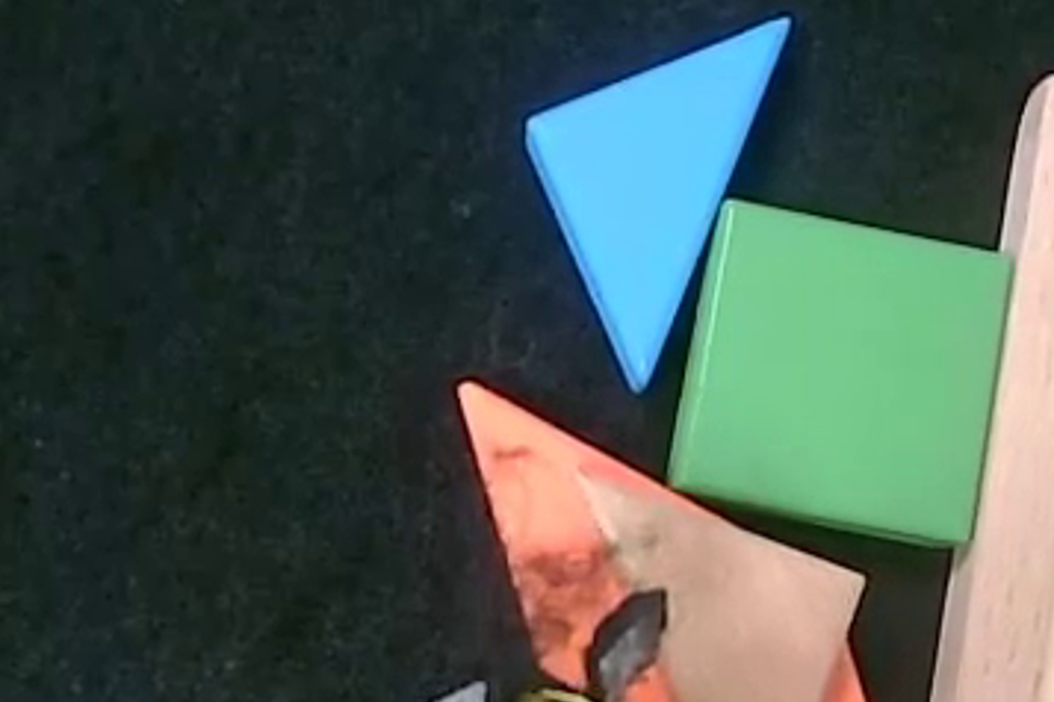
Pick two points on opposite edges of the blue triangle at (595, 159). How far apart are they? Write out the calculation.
Actual size ≈ 2.4 cm
Endpoints: (525, 131), (714, 206)
Size in pixels = √((714 - 525)² + (206 - 131)²) = 203 px
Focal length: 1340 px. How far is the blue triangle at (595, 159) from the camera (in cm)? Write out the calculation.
Depth = focal length × actual size / size in pixels = 1340 × 2.4 / 203 = 15.8 cm
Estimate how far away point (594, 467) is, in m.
0.147
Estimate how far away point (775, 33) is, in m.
0.159
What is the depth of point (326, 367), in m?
0.157
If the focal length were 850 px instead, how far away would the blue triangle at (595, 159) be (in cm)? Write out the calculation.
Depth = focal length × actual size / size in pixels = 850 × 2.4 / 203 = 10.0 cm
